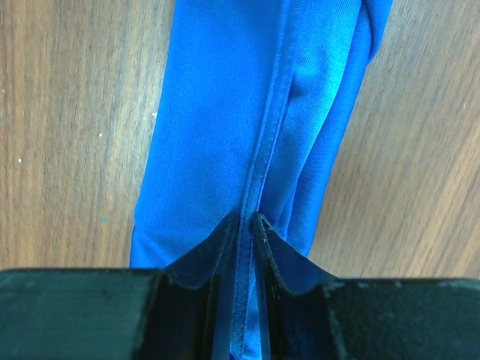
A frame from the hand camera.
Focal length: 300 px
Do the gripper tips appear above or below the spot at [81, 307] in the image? Above.
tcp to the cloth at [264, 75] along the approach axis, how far 3.4 cm.
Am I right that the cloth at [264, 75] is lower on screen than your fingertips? No.
